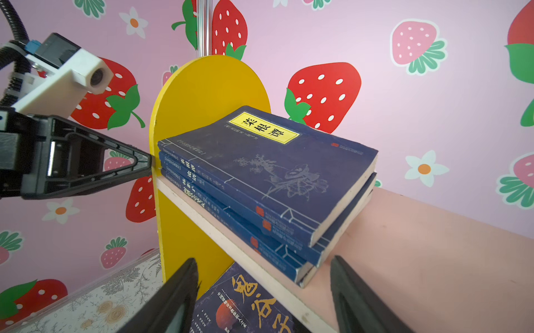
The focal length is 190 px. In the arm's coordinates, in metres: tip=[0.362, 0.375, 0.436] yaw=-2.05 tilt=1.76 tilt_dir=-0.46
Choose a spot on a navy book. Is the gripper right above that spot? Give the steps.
Navy book: at (284, 259)
Going straight down, the gripper lands at: (258, 303)
Offset right in the image ≈ 0.012 m
Offset up in the image ≈ 0.006 m
Image right, in the arm's axes = (cos(yaw), sin(yaw)) = (cos(-2.05), sin(-2.05)) = (-0.461, -0.887)
Image up, in the arm's axes = (-sin(yaw), cos(yaw)) = (0.887, -0.461)
Move = offset right × image right + offset up × image up = 0.012 × (-0.461, -0.887) + 0.006 × (0.887, -0.461) = (0.000, -0.013) m
Goal = tip + move = (0.362, 0.375) + (0.000, -0.013) = (0.362, 0.362) m
Length of the move = √(0.000² + (-0.013)²) = 0.013 m
Lined up (within 0.02 m)? 0.013 < 0.02, so yes
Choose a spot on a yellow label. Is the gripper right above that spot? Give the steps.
Yellow label: at (245, 120)
Going straight down, the gripper lands at: (258, 303)
Offset right in the image ≈ -0.026 m
Offset up in the image ≈ 0.158 m
Image right, in the arm's axes = (cos(yaw), sin(yaw)) = (cos(-2.05), sin(-2.05)) = (-0.461, -0.887)
Image up, in the arm's axes = (-sin(yaw), cos(yaw)) = (0.887, -0.461)
Move = offset right × image right + offset up × image up = -0.026 × (-0.461, -0.887) + 0.158 × (0.887, -0.461) = (0.152, -0.050) m
Goal = tip + move = (0.362, 0.375) + (0.152, -0.050) = (0.514, 0.325) m
Length of the move = √(0.152² + (-0.050)²) = 0.160 m
Lined up (within 0.02 m)? 0.160 ≥ 0.02, so no
